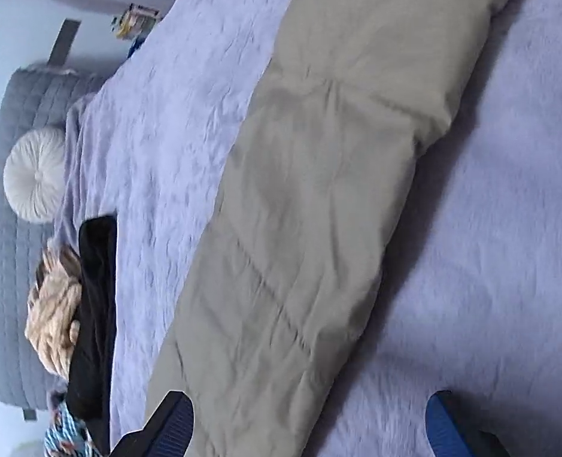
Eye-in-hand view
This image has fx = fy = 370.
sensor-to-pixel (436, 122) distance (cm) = 11
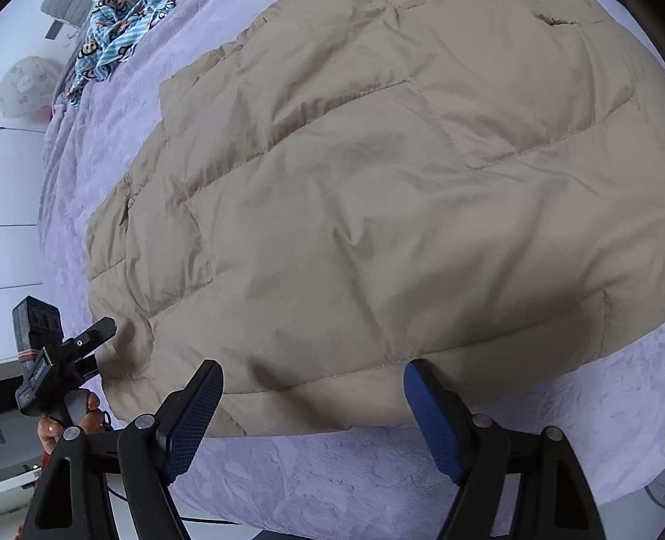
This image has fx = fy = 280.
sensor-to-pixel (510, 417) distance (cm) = 10
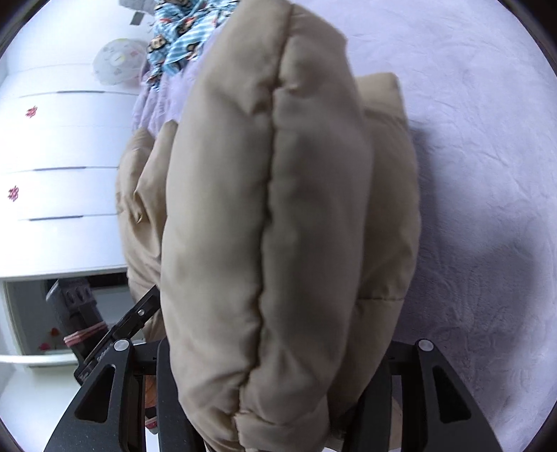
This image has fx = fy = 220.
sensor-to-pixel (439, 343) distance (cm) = 8
